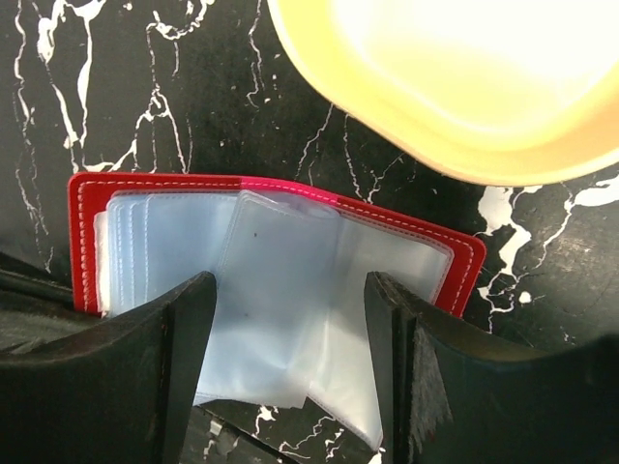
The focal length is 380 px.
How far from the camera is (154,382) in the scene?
0.279 feet

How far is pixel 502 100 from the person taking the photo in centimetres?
11.8

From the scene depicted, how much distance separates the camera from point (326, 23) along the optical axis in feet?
0.386

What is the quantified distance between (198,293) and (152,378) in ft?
0.134

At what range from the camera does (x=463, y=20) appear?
114 millimetres

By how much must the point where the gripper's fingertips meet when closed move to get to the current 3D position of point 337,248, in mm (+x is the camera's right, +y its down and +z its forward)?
(19, -11, 6)

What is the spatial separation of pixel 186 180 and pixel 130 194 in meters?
0.020

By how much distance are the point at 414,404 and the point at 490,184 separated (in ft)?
0.179

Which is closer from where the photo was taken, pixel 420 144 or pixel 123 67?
pixel 420 144

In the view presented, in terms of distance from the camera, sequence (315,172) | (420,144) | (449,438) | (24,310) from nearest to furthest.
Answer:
(449,438) → (420,144) → (24,310) → (315,172)

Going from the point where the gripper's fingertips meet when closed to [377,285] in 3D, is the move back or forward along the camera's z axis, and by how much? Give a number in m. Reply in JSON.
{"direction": "back", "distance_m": 0.023}

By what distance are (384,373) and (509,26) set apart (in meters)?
0.110

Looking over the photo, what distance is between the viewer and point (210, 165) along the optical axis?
0.565ft

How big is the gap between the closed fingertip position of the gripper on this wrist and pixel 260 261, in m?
0.014

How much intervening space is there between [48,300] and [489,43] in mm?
166

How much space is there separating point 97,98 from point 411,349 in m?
0.186

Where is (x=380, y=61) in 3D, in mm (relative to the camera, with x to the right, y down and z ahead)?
(23, -58, 125)

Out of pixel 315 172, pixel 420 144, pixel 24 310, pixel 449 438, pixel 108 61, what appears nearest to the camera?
pixel 449 438

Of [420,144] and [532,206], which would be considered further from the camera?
[532,206]

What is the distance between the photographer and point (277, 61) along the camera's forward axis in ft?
0.475

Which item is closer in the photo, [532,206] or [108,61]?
[532,206]

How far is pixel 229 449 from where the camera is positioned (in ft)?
0.788

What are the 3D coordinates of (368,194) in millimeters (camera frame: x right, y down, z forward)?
(23, -16, 148)

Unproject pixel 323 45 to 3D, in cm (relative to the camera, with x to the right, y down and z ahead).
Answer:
(0.4, -5.6, 11.1)

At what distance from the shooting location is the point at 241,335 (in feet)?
0.534

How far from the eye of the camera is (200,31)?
153 millimetres

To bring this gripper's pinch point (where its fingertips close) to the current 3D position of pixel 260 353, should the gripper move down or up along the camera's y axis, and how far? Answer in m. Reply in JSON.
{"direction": "down", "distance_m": 0.035}
